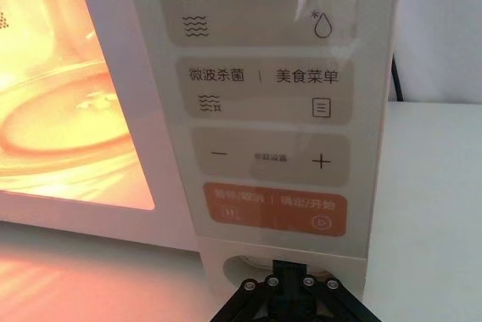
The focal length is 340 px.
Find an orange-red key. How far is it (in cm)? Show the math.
Location: (274, 211)
Endpoints: (206, 202), (347, 216)
Size in the image = √((347 - 206)² + (216 - 202)²) = 142 px
Real size ≈ 5.9 cm
Depth = focal length · real size / size in the image = 340 · 5.9 / 142 = 14.1 cm
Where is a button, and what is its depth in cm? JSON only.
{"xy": [243, 266], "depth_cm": 16.7}
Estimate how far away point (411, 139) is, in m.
0.342
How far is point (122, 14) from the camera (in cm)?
10.9
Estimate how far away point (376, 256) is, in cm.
22.3
